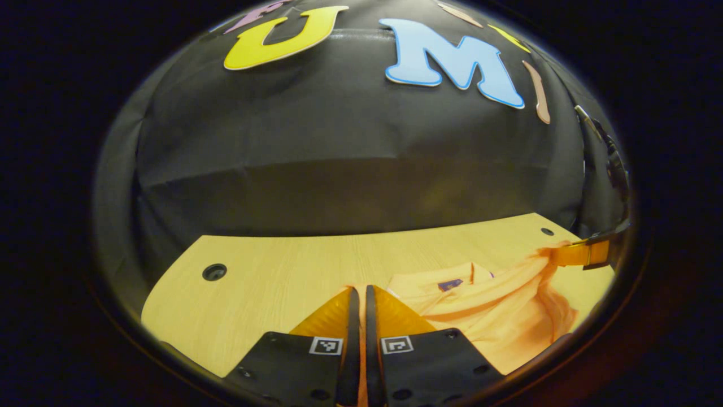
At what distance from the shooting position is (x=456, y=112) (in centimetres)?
29.1

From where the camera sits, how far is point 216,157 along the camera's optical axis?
0.931ft

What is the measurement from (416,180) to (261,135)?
1.061 ft

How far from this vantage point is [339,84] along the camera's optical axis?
10.45 inches

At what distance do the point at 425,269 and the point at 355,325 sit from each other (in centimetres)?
21.2

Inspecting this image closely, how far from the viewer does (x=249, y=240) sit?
327mm

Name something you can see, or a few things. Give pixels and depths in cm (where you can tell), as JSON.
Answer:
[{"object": "wooden table", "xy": [271, 282], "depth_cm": 22.7}, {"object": "orange shirt", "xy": [497, 317]}, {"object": "black booth wall", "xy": [350, 158], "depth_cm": 32.0}]

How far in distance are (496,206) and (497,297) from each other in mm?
335

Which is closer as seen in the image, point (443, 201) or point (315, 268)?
point (315, 268)

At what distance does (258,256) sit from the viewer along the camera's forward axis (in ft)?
0.929

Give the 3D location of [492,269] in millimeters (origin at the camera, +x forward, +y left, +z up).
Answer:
(240, -231, -122)

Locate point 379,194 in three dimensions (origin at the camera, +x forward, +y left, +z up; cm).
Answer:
(35.3, -3.5, 3.0)

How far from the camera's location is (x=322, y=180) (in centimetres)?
33.1

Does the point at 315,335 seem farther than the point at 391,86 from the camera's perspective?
No

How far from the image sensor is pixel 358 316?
0.309 ft

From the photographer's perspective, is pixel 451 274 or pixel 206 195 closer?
pixel 451 274

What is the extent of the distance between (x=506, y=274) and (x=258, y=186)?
48.4 cm

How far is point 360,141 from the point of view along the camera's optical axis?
0.310 meters
